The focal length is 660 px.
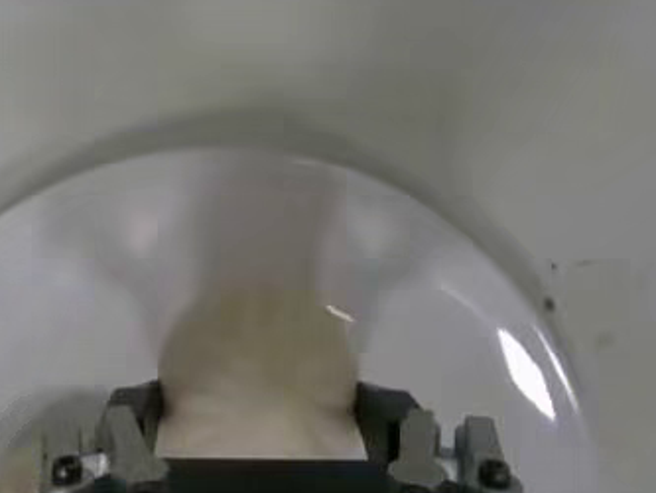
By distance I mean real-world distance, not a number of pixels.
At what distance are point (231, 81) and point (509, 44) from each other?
0.443 feet

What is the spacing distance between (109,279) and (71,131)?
67 mm

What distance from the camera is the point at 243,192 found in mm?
267

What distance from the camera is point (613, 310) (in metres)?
0.33

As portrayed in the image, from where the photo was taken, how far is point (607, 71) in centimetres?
33.8

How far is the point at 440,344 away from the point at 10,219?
186 millimetres

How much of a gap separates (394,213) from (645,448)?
167 millimetres

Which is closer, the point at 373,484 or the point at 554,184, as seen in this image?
the point at 373,484

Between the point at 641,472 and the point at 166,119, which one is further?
the point at 641,472

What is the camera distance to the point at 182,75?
11.11 inches

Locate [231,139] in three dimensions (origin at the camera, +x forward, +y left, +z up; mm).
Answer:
(286, 43, 47)

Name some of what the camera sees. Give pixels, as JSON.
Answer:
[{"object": "baozi", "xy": [255, 363]}]

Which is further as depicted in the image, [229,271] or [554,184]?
[554,184]

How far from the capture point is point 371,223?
281 millimetres

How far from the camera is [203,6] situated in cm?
28.8

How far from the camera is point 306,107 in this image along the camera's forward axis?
29.6cm

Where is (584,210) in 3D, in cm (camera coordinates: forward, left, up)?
(32.9, -11.9, 1.7)

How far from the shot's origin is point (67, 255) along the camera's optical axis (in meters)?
0.25
